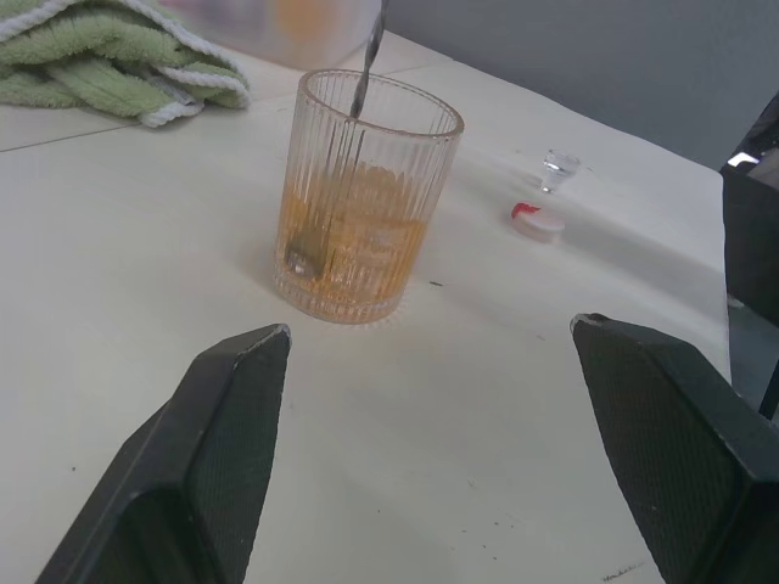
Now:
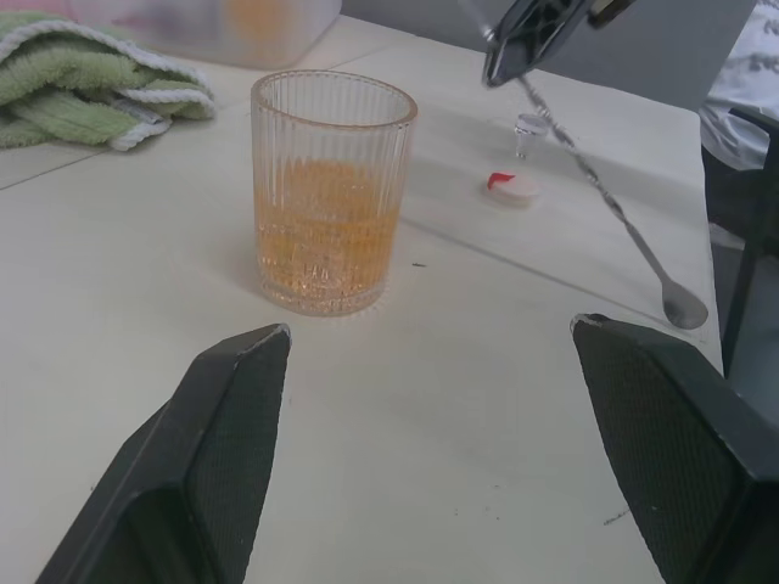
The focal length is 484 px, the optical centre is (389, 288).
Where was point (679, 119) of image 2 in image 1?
[704, 179]
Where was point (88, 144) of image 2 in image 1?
[117, 115]
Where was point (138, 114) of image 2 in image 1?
[172, 94]
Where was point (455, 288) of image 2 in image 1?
[472, 313]
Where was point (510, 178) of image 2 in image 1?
[535, 210]
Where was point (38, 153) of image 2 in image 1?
[66, 118]
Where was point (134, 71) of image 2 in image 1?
[175, 50]
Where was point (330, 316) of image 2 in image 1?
[342, 323]
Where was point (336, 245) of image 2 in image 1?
[361, 250]
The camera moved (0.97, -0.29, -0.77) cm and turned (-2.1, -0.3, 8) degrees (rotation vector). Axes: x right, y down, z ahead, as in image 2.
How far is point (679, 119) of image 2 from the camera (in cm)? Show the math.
In image 1: (704, 179)
Lens distortion: small
With the camera's turn undone = (704, 179) rotated by (2.1, 0.3, -8) degrees = (691, 116)
Shift in x = 691 - 679 = 12 px
Pixels from centre = 691 - 389 = 302 px
Depth = (focal length × move right - pixels from centre × move ahead) / shift = (484 × 0.97 - 302 × (-0.77)) / 12 = (469.48 - (-232.54)) / 12 = 702.02 / 12 = 58.5 cm
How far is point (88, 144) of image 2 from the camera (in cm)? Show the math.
In image 1: (117, 115)
Lens distortion: small
With the camera's turn undone = (117, 115) rotated by (2.1, 0.3, -8) degrees = (94, 135)
Shift in y = 135 - 144 = -9 px, too small to triangulate
Estimated depth ≈ 32.1 cm
